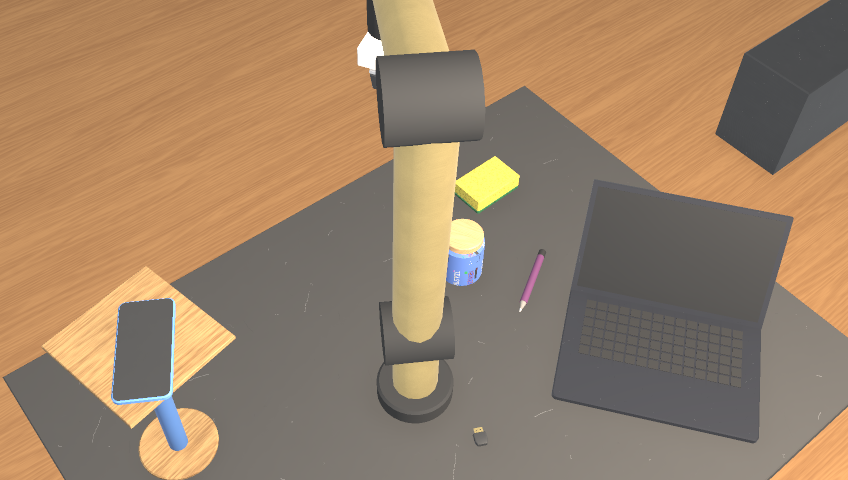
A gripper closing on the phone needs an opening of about 0.07 meters.
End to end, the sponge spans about 0.11 meters.
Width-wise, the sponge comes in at 0.07 meters.
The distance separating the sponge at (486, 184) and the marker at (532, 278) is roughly 0.22 meters.
